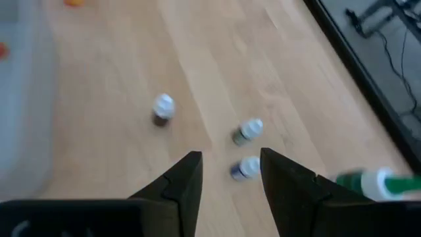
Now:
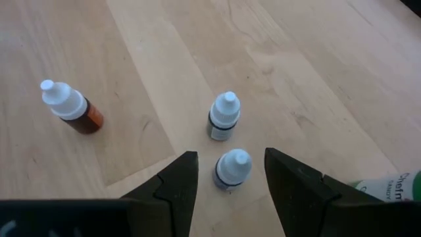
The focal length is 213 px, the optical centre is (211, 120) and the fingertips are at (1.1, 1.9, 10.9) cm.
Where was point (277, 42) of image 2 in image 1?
[276, 87]
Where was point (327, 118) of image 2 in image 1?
[299, 141]
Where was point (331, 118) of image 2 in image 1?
[301, 142]
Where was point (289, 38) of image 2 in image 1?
[283, 85]
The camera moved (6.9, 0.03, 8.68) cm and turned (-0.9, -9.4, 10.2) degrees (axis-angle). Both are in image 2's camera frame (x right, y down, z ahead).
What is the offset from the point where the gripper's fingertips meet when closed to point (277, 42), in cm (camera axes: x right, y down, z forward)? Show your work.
In image 1: (276, 87)
Lens distortion: small
Corrected for the turn = (276, 87) rotated by (0.9, 9.4, -10.2) degrees = (309, 66)
Parallax in x = 309 − 277 = 32 px
Pixels from centre = 309 − 211 = 98 px
Depth = (focal length × move right − pixels from centre × move ahead) / parallax = (213 × 6.9 − 98 × 8.68) / 32 = (1469.7 − 850.64) / 32 = 619.06 / 32 = 19.3 cm
Right of the camera = (x − centre x) × depth / focal length = (277 − 211) × 19.3 / 213 = 6.0 cm
Down from the camera = (y − centre y) × depth / focal length = (42 − 120) × 19.3 / 213 = -7.1 cm
From the fingertips = (right, down, depth) − fingertips = (6.0, -7.1, 19.3) − (1.1, 1.9, 10.9) = (4.9, -9.0, 8.4) cm
Would the fingertips close on that exact spot? no
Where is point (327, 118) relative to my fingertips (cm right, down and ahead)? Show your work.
In image 1: (299, 141)
Lens distortion: small
Corrected for the turn = (299, 141) rotated by (0.9, 9.4, -10.2) degrees = (345, 119)
Parallax in x = 345 − 327 = 18 px
Pixels from centre = 345 − 211 = 134 px
Depth = (focal length × move right − pixels from centre × move ahead) / parallax = (213 × 6.9 − 134 × 8.68) / 18 = (1469.7 − 1163.12) / 18 = 306.58 / 18 = 17.0 cm
Right of the camera = (x − centre x) × depth / focal length = (327 − 211) × 17.0 / 213 = 9.3 cm
Down from the camera = (y − centre y) × depth / focal length = (118 − 120) × 17.0 / 213 = -0.2 cm
From the fingertips = (right, down, depth) − fingertips = (9.3, -0.2, 17.0) − (1.1, 1.9, 10.9) = (8.2, -2.1, 6.1) cm
Would the fingertips close on that exact spot? no
